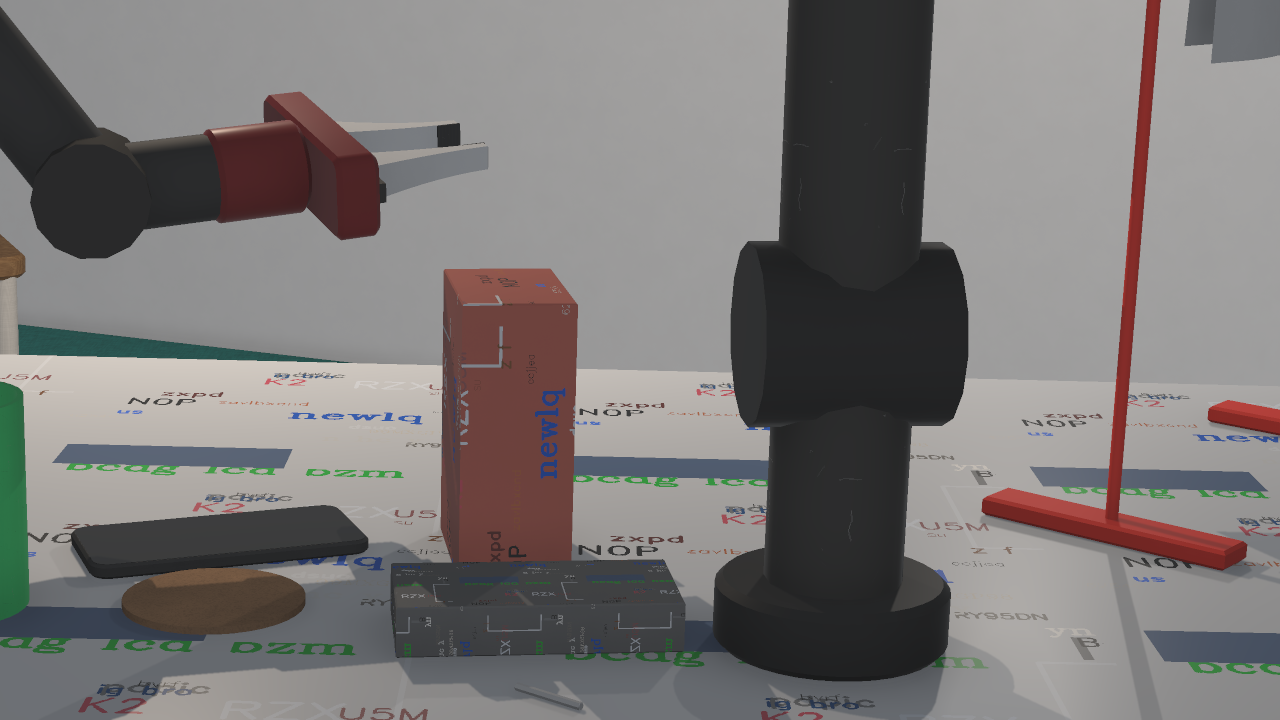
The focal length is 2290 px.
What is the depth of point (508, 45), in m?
4.194
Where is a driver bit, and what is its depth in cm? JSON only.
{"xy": [549, 696], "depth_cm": 108.7}
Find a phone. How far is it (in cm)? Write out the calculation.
Pixel: (217, 541)
Edges: (78, 554), (358, 529)
Size in the image = sqrt((358 - 78)**2 + (554 - 529)**2) = 281 px
True size ~ 15.8 cm
Depth = focal length * true size / size in the image = 2290 * 15.8 / 281 = 128.8 cm
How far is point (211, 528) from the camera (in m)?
1.308
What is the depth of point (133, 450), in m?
1.492
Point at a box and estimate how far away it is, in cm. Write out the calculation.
Pixel: (535, 608)
Edges: (391, 610), (685, 604)
Size in the image = sqrt((685 - 391)**2 + (610 - 604)**2) = 294 px
True size ~ 14.7 cm
Depth = focal length * true size / size in the image = 2290 * 14.7 / 294 = 114.5 cm
